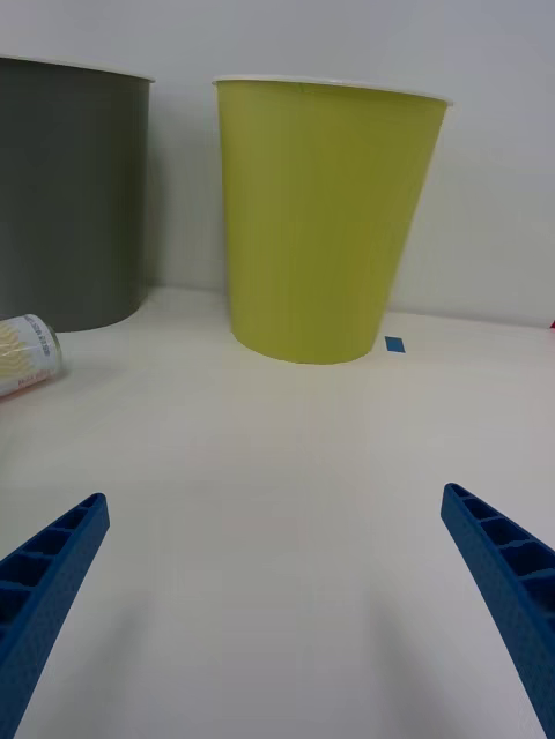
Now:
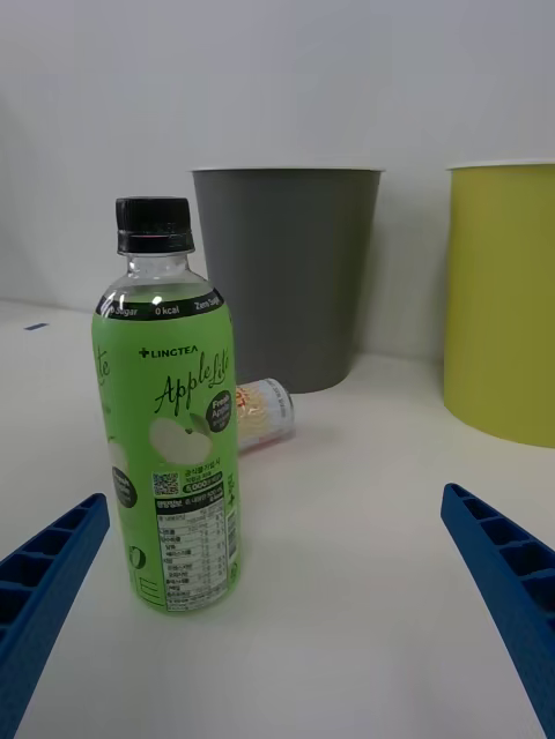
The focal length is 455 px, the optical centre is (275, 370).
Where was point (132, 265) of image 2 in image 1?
out of view
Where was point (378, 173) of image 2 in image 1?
[147, 82]
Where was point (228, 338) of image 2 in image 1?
out of view
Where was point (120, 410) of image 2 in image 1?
out of view
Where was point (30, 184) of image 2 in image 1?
out of view
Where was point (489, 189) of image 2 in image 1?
[248, 107]
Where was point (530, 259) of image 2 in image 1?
[289, 182]
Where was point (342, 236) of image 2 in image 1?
[108, 151]
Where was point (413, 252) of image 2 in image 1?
[199, 177]
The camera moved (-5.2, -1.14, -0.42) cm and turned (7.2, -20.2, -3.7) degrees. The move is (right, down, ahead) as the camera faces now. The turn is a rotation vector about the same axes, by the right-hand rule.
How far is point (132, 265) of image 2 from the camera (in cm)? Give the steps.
Match in image 1: out of view, so can't triangulate
Depth ≈ 18.6 cm
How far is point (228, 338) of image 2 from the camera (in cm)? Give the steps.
Match in image 1: out of view, so can't triangulate
Depth ≈ 20.2 cm
